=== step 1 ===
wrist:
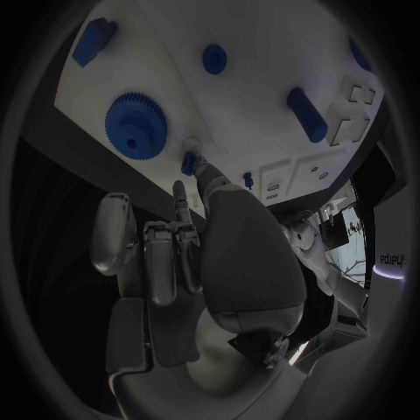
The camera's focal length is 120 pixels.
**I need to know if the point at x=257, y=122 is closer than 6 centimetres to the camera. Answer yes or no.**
no

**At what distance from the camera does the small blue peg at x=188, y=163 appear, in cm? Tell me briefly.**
12.4 centimetres from the camera.

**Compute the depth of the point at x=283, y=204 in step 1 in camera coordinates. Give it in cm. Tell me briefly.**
That's 30.6 centimetres.

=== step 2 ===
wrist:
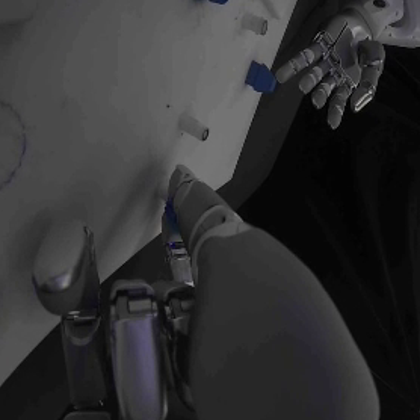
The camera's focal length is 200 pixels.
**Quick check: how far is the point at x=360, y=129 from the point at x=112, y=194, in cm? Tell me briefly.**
Around 88.1 centimetres, point to point.

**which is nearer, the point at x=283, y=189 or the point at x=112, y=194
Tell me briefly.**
The point at x=112, y=194 is closer.

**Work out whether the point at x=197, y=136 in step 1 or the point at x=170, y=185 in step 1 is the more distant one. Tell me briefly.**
I think the point at x=170, y=185 in step 1.

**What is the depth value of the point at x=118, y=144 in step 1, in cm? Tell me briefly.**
Maybe 8.9 centimetres.

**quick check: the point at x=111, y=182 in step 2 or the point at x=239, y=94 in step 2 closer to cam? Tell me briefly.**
I'd say the point at x=111, y=182 in step 2.

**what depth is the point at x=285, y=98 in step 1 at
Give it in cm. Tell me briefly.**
6.8 centimetres.

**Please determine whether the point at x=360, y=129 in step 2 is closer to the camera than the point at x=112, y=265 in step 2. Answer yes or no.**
no

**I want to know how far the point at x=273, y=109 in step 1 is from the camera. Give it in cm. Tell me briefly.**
Depth: 7.8 centimetres.

